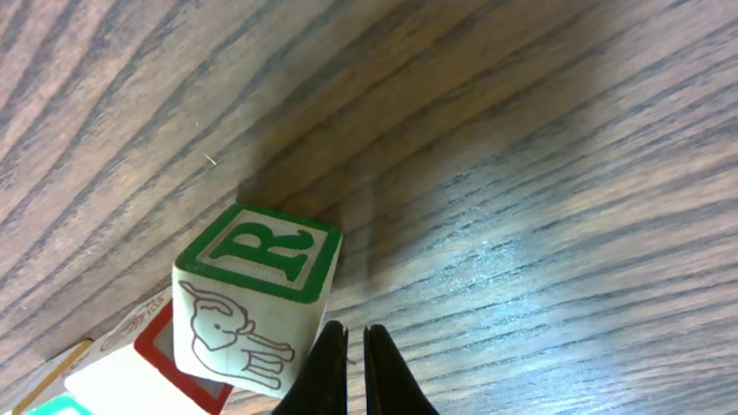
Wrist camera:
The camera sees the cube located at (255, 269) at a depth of 7.7 centimeters.
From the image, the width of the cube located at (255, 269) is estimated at 3.1 centimeters.
